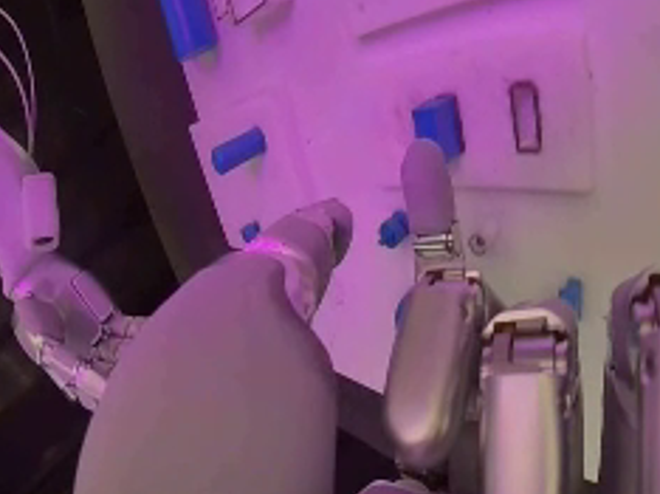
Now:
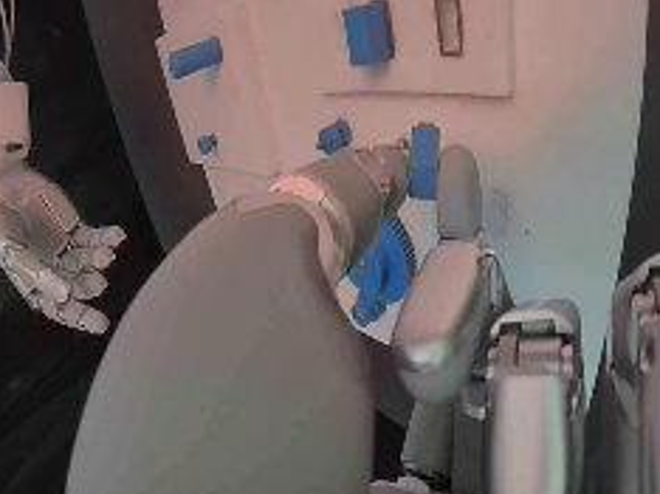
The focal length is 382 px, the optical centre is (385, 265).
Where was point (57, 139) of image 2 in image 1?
[82, 215]
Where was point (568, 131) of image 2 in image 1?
[648, 221]
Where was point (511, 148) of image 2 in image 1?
[590, 240]
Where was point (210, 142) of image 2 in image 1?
[252, 230]
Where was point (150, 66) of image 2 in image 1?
[184, 153]
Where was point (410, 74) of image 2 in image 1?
[482, 170]
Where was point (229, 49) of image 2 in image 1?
[274, 140]
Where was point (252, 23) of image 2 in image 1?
[299, 115]
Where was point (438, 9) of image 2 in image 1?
[514, 105]
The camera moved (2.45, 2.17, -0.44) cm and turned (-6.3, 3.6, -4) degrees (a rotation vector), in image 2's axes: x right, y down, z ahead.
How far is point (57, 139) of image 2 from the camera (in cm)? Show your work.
In image 1: (82, 215)
Lens distortion: too large to triangulate
Estimated depth: about 85.4 cm
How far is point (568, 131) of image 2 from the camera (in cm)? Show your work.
In image 1: (648, 221)
Lens distortion: too large to triangulate
Estimated depth: about 14.1 cm
